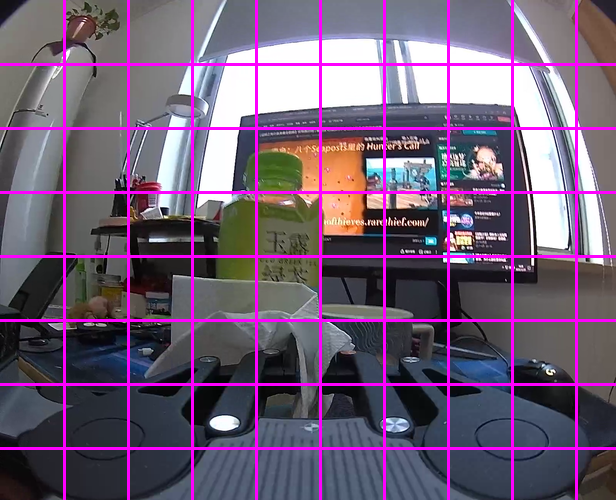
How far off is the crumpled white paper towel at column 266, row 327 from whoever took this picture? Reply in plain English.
Roughly 4.3 inches from the viewpoint.
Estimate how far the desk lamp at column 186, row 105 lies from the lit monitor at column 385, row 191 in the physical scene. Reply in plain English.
Roughly 16.9 inches in a straight line.
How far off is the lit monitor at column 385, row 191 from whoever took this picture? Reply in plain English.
Somewhere near 19.1 inches.
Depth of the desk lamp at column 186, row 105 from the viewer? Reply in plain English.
Around 18.6 inches.
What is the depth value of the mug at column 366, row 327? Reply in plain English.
6.9 inches.
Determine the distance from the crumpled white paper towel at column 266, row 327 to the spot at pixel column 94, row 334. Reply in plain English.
~14.9 inches
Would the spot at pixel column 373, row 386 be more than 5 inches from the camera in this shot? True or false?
false
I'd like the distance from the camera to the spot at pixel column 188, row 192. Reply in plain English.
That's 35.1 inches.
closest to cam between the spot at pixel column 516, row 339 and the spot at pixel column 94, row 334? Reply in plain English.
The spot at pixel column 94, row 334 sits closer.
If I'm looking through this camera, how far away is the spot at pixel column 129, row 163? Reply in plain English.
Estimated at 27.0 inches.
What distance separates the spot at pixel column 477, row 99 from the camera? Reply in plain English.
About 27.7 inches from the camera.
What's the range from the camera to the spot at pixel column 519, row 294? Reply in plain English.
22.9 inches from the camera.
